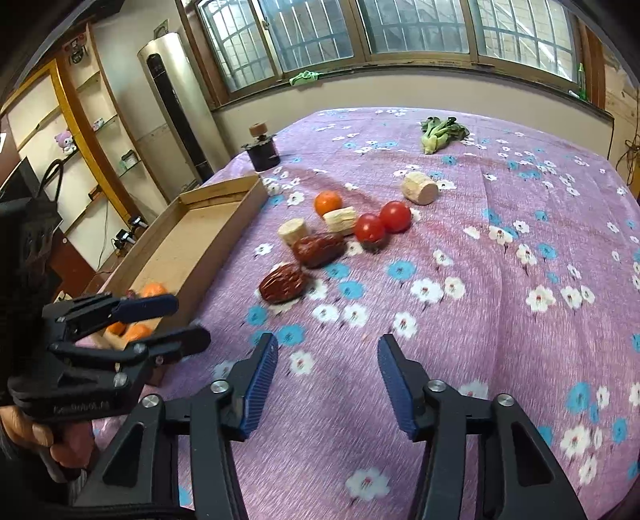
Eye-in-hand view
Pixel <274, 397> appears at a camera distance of 0.16 m.
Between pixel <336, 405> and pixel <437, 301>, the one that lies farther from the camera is pixel <437, 301>.
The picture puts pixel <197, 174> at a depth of 1.76 m.
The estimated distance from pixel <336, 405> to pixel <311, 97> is 1.62 m.
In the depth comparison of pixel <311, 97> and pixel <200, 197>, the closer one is pixel <200, 197>.
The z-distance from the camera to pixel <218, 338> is 0.21 m.
